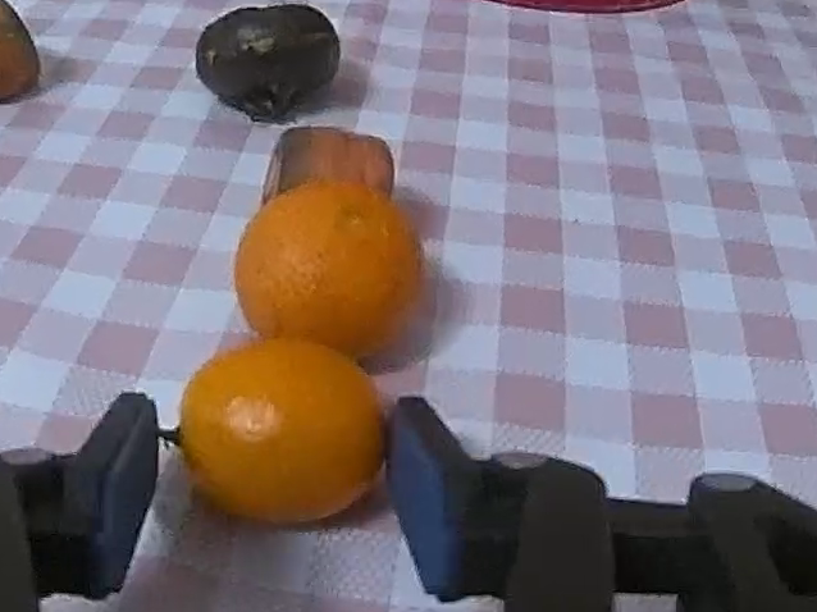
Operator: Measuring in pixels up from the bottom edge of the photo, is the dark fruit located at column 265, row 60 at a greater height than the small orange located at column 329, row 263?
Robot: yes
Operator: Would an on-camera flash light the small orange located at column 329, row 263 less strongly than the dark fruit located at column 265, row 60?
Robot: no
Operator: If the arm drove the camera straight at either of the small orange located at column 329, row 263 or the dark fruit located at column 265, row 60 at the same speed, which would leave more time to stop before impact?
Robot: the dark fruit
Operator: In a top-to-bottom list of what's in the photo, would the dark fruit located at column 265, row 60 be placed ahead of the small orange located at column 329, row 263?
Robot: yes
